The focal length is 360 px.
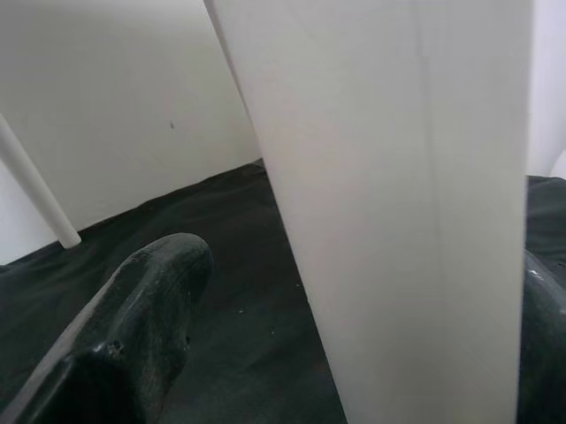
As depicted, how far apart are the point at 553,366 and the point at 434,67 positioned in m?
0.049

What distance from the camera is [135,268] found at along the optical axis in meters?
0.071

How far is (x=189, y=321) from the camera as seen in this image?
81 millimetres

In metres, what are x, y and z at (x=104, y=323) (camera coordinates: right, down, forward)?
(-0.029, 0.019, 0.058)

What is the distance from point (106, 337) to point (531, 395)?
69mm

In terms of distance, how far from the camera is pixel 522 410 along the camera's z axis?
60mm

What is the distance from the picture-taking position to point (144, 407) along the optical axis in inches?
2.48

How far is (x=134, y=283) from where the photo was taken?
6.6 cm

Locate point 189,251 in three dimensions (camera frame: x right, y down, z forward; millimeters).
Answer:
(-22, 10, 84)

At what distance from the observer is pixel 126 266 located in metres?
0.072

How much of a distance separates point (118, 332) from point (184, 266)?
0.023 m

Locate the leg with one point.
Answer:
[398,212]

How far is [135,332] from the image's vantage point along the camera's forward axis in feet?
0.197

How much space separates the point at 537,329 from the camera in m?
0.056
